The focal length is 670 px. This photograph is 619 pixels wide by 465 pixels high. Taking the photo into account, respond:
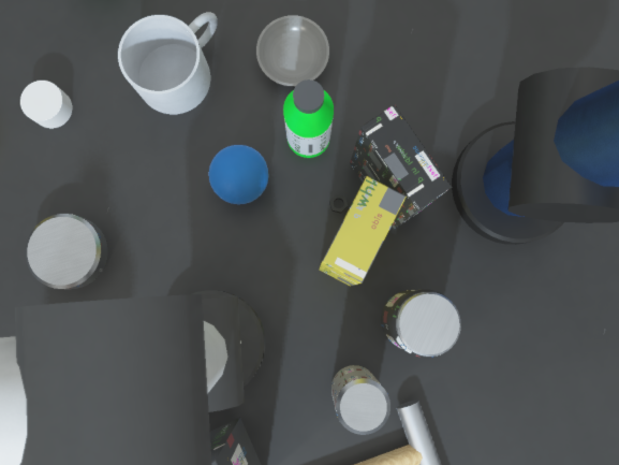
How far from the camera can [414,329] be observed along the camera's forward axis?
0.647 m

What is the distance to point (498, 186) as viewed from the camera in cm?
70.6

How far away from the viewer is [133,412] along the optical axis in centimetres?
30.1

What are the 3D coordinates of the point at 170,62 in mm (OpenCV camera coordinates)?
(-168, -204, 804)

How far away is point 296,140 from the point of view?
72.2 cm

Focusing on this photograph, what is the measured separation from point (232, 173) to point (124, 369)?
0.444 m

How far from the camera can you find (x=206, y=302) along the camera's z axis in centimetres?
60.0

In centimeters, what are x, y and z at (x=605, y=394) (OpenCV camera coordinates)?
(34.4, 18.8, 77.0)

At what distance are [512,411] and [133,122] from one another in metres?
0.560

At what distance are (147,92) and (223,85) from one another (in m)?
0.112

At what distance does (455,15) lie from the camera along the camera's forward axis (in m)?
0.814

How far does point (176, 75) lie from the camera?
802mm

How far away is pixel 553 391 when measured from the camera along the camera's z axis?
0.771m

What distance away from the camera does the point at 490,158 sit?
762 millimetres

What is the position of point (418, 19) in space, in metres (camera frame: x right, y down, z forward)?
(0.134, -0.260, 0.814)
